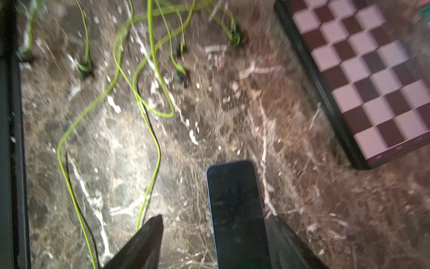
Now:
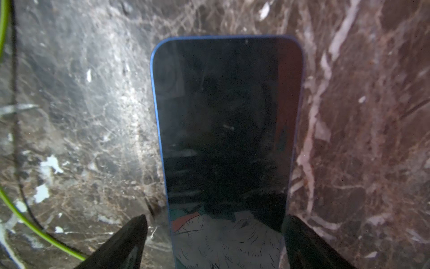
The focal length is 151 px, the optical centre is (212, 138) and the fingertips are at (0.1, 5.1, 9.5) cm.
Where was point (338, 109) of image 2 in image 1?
[273, 178]
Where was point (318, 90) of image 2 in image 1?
[263, 173]
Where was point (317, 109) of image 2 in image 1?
[265, 179]
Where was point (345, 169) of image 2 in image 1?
[286, 203]
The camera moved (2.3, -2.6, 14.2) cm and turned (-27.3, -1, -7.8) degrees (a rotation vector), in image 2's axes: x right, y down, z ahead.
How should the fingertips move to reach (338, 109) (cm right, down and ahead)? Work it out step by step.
Match in image 1: (273, 178)
Lens distortion: small
With the camera's turn undone = (273, 178) rotated by (27.3, 1, 7.8) degrees = (274, 113)
Parallax in x = 274 − 338 = -64 px
Pixels from centre = 274 − 212 = 62 px
Depth = (focal length × move right − pixels from centre × move ahead) ÷ parallax = (151 × 2.3 − 62 × 14.2) ÷ (-64) = (347.3 − 880.4) ÷ (-64) = -533.1 ÷ (-64) = 8.3 cm
Right of the camera = (x − centre x) × depth ÷ focal length = (338 − 212) × 8.3 ÷ 151 = 6.9 cm
Down from the camera = (y − centre y) × depth ÷ focal length = (109 − 138) × 8.3 ÷ 151 = -1.6 cm
From the fingertips = (right, down, depth) − fingertips = (6.9, -1.6, 8.3) − (0.1, 5.1, 9.5) = (6.8, -6.7, -1.2) cm
Would closing now pinch that exact spot? no
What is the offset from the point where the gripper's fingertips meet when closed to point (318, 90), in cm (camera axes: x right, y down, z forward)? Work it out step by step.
Match in image 1: (263, 173)
Lens distortion: small
With the camera's turn undone = (263, 173) rotated by (27.3, 1, 7.8) degrees = (265, 107)
Parallax in x = 265 − 318 = -53 px
Pixels from centre = 265 − 212 = 53 px
Depth = (focal length × move right − pixels from centre × move ahead) ÷ parallax = (151 × 2.3 − 53 × 14.2) ÷ (-53) = (347.3 − 752.6) ÷ (-53) = -405.3 ÷ (-53) = 7.6 cm
Right of the camera ≈ 5.4 cm
Down from the camera ≈ -2.2 cm
From the fingertips = (right, down, depth) − fingertips = (5.4, -2.2, 7.6) − (0.1, 5.1, 9.5) = (5.3, -7.3, -1.9) cm
Would closing now pinch that exact spot? no
